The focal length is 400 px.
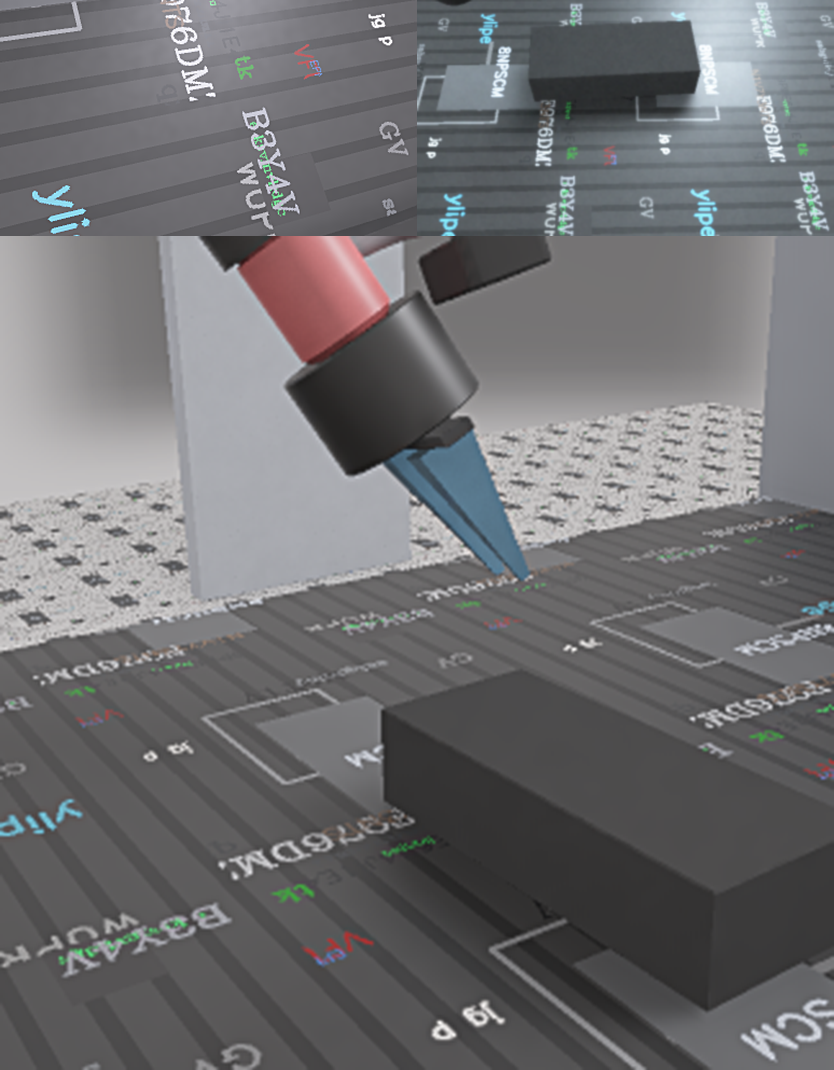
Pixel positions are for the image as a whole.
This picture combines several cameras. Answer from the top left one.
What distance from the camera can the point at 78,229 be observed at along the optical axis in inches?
7.50

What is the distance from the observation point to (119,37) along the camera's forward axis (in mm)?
232

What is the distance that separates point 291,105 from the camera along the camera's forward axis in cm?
24.0

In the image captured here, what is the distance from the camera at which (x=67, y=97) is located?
0.213m
